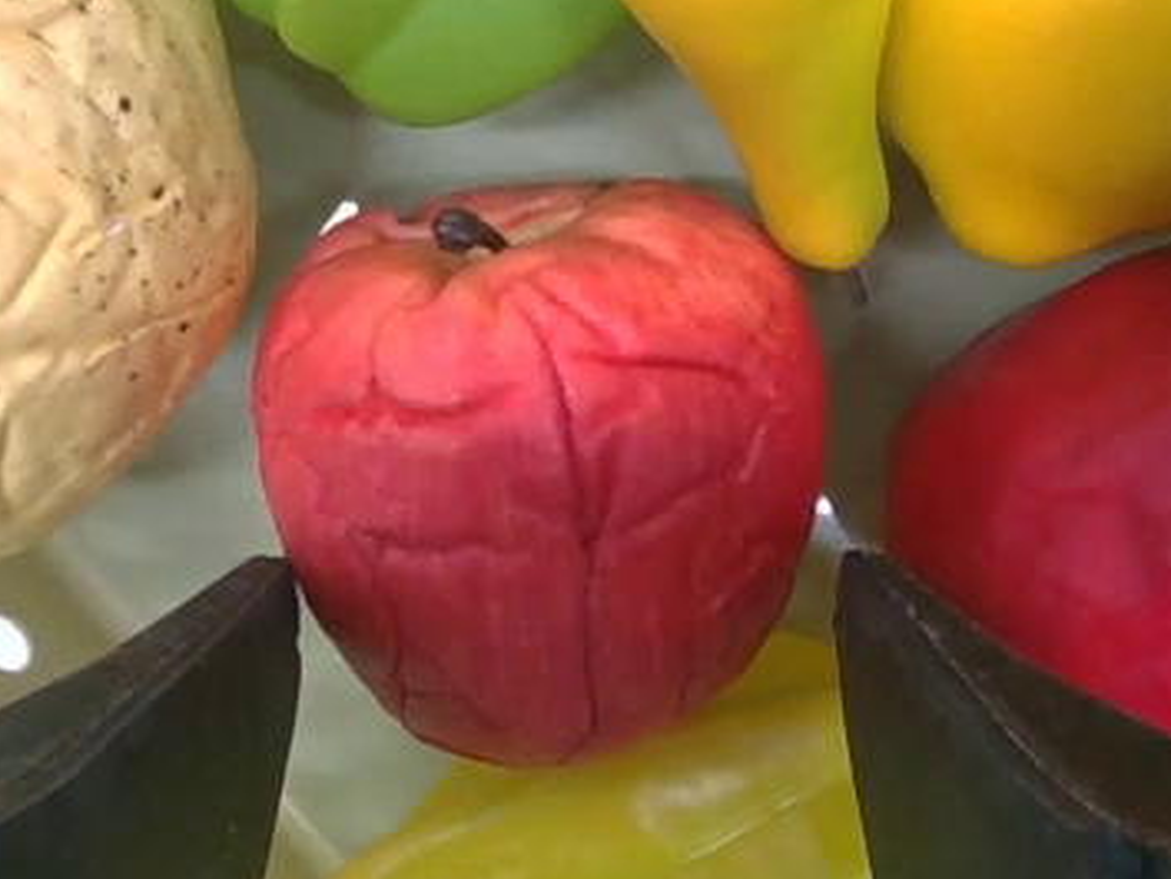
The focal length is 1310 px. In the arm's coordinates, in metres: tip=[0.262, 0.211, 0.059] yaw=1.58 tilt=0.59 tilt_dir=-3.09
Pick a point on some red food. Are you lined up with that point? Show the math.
Red food: pixel (539, 456)
Where the gripper would land: (566, 587)
Gap right in the image ≈ -0.001 m
Gap up in the image ≈ 0.022 m
Image right, in the arm's axes = (cos(yaw), sin(yaw)) = (cos(1.58), sin(1.58)) = (-0.009, 1.000)
Image up, in the arm's axes = (-sin(yaw), cos(yaw)) = (-1.000, -0.009)
Move = gap right × image right + gap up × image up = -0.001 × (-0.009, 1.000) + 0.022 × (-1.000, -0.009) = (-0.022, -0.001) m
Target = tip + move = (0.262, 0.211) + (-0.022, -0.001) = (0.240, 0.210) m
Length of the move = √((-0.022)² + (-0.001)²) = 0.022 m
Lined up (within 0.02 m)? 0.022 ≥ 0.02, so no
